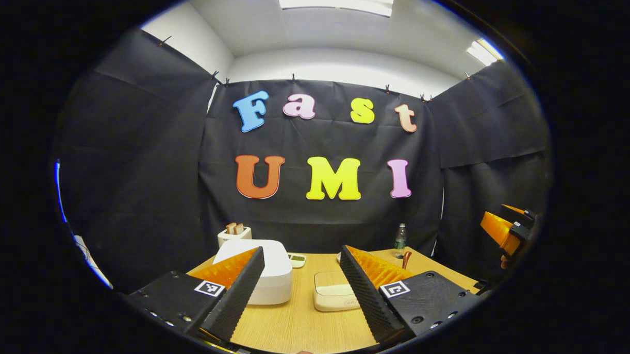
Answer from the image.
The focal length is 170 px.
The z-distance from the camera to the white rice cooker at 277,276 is 34.0 cm.
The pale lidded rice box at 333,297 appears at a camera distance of 34.4 cm.
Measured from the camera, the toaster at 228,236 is 62.7 cm away.
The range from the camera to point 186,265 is 65.6 cm.
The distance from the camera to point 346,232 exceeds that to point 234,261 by 86.8 cm.
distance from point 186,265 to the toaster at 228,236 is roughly 54.1 cm
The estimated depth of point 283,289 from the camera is 34.4 cm.
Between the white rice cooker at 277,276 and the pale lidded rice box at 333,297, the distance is 17.7 cm.
